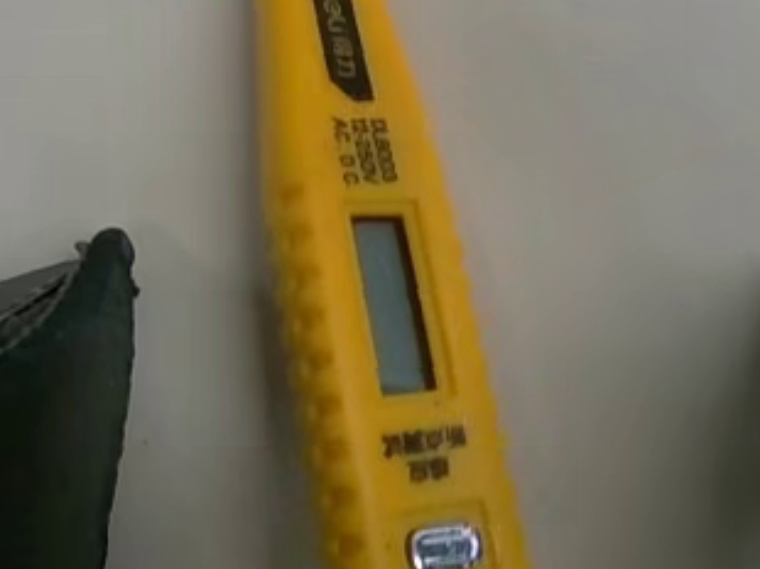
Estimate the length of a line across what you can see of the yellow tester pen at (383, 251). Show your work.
Actual span ≈ 1.8 cm
Edge pixels: (277, 273), (455, 237)
Span in the image = √((455 - 277)² + (273 - 237)²) = 182 px
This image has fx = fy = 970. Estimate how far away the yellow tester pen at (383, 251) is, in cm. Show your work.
Distance from the camera = focal length · actual span / span in the image = 970 · 1.8 / 182 = 9.6 cm
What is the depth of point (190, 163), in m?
0.10
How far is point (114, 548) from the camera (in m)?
0.09
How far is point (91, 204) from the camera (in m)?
0.10
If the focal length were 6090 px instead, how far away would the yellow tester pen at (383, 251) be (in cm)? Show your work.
Distance from the camera = focal length · actual span / span in the image = 6090 · 1.8 / 182 = 60.2 cm
